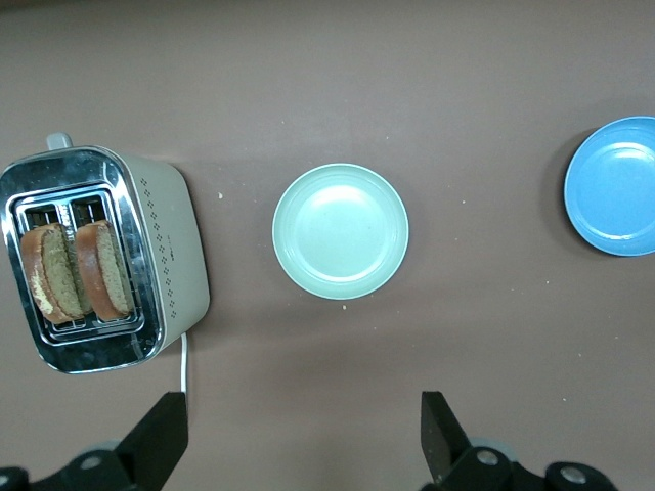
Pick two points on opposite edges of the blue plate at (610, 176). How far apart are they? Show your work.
Real span ≈ 18.5 cm
Opposite edges: (609, 124), (609, 253)
Span in pixels = 253 − 124 = 129 px
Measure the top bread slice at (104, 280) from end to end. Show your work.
Real span ≈ 10.1 cm
Opposite edges: (89, 224), (115, 318)
Span in pixels = √((115 − 89)² + (318 − 224)²) = 98 px
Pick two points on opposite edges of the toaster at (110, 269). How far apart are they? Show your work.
Real span ≈ 24.4 cm
Opposite edges: (78, 148), (135, 364)
Span in pixels = √((135 − 78)² + (364 − 148)²) = 223 px
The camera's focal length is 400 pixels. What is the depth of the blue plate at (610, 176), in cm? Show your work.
Depth = focal length × real span ÷ span in pixels = 400 × 18.5 ÷ 129 = 57.4 cm
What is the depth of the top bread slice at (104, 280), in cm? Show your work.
Depth = focal length × real span ÷ span in pixels = 400 × 10.1 ÷ 98 = 41.2 cm
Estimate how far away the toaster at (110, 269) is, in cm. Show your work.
Depth = focal length × real span ÷ span in pixels = 400 × 24.4 ÷ 223 = 43.8 cm
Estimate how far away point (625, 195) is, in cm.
57.5
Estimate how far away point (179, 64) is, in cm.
57.8
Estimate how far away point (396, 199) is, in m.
0.569
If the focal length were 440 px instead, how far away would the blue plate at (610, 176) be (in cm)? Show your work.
Depth = focal length × real span ÷ span in pixels = 440 × 18.5 ÷ 129 = 63.1 cm
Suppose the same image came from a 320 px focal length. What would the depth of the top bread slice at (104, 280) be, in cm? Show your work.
Depth = focal length × real span ÷ span in pixels = 320 × 10.1 ÷ 98 = 33.0 cm
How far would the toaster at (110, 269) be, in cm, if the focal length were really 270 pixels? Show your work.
Depth = focal length × real span ÷ span in pixels = 270 × 24.4 ÷ 223 = 29.5 cm
